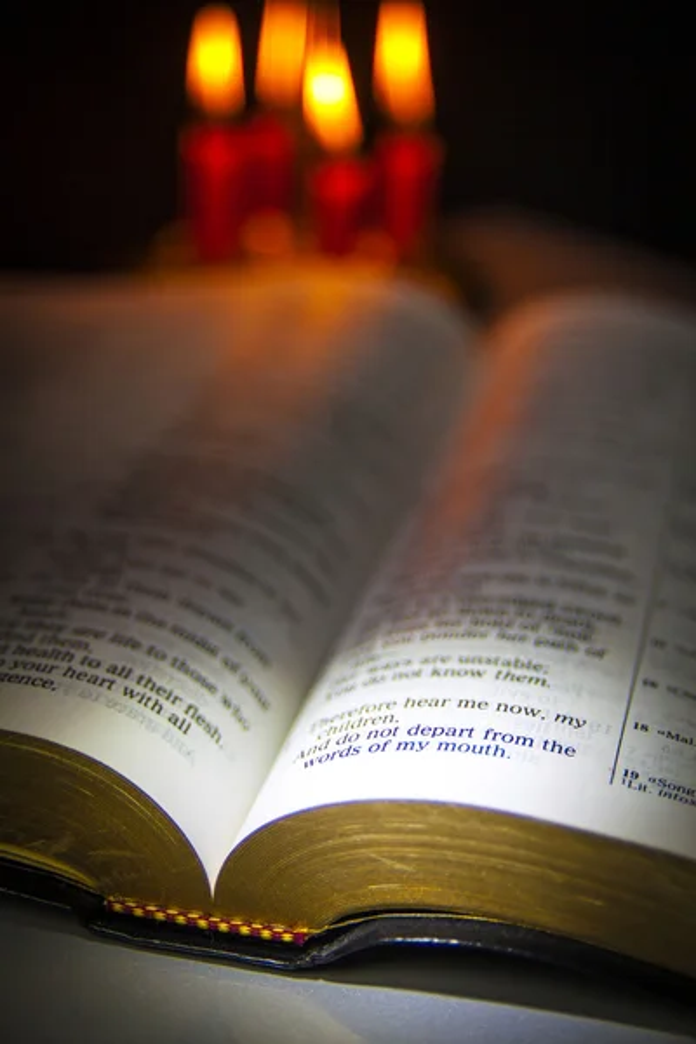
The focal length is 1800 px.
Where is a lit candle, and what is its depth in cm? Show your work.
Pixel: (214, 136)
Opposite edges: (214, 6), (214, 260)
Size in the image = 260 − 6 = 254 px
Real size ≈ 8.6 cm
Distance = focal length × real size ÷ size in the image = 1800 × 8.6 ÷ 254 = 60.9 cm
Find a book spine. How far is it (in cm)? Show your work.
Pixel: (209, 921)
Opposite edges: (107, 905), (307, 938)
Size in the image = √((307 − 107)² + (938 − 905)²) = 203 px
Real size ≈ 4.2 cm
Distance = focal length × real size ÷ size in the image = 1800 × 4.2 ÷ 203 = 37.2 cm
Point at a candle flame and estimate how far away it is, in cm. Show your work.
Pixel: (331, 100)
Opposite edges: (322, 44), (340, 152)
Size in the image = √((340 − 322)² + (152 − 44)²) = 109 px
Real size ≈ 3.5 cm
Distance = focal length × real size ÷ size in the image = 1800 × 3.5 ÷ 109 = 57.8 cm
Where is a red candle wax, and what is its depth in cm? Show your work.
Pixel: (214, 188)
Opposite edges: (211, 124), (216, 260)
Size in the image = √((216 − 211)² + (260 − 124)²) = 136 px
Real size ≈ 4.6 cm
Distance = focal length × real size ÷ size in the image = 1800 × 4.6 ÷ 136 = 60.9 cm
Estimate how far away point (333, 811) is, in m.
0.36
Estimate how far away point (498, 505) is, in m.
0.43
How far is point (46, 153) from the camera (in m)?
0.70
